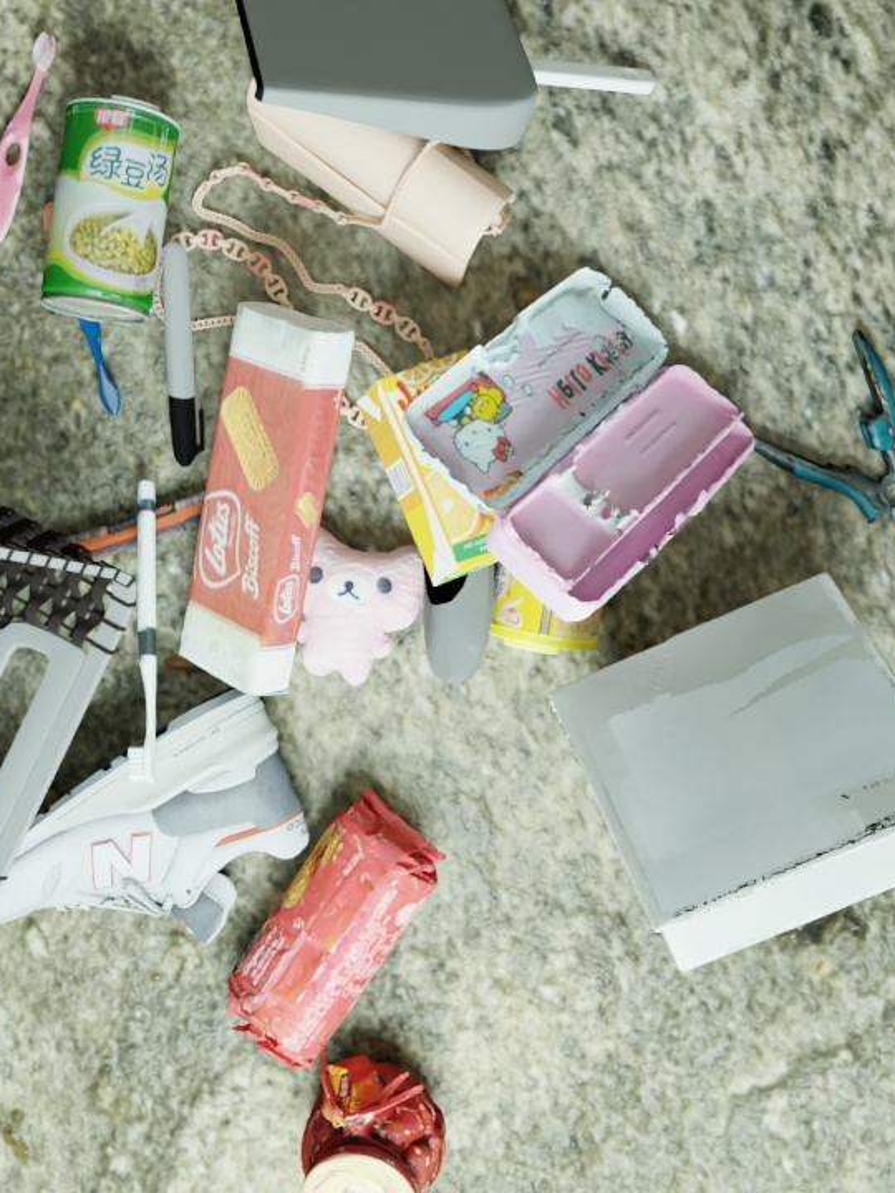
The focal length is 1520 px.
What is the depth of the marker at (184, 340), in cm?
92.1
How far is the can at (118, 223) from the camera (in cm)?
89.7
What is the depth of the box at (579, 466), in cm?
85.8
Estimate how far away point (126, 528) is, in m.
0.939
